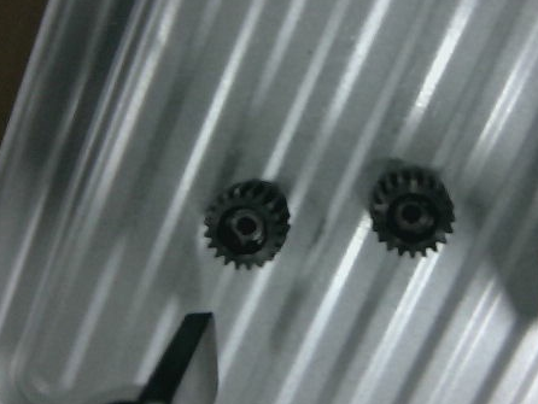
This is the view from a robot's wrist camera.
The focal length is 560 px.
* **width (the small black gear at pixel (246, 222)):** 21 mm
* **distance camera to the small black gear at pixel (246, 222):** 148 mm
